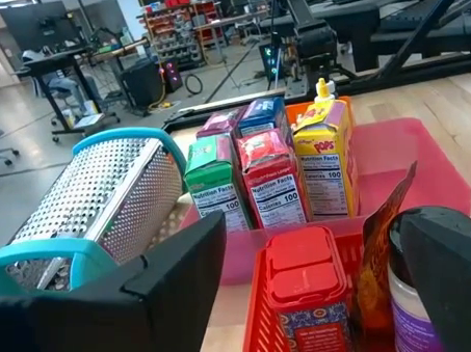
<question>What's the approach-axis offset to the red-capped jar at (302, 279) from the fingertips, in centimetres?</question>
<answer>6.6 centimetres</answer>
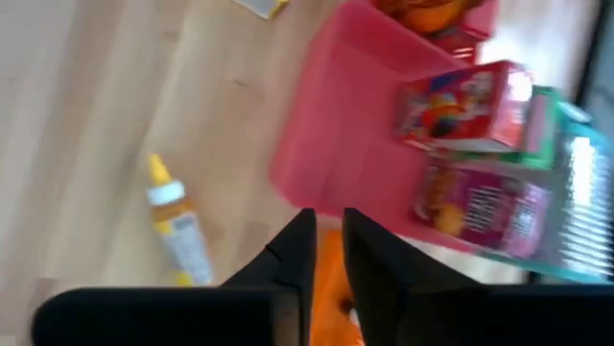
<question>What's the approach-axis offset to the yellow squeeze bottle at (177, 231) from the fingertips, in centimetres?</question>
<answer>12.3 centimetres</answer>
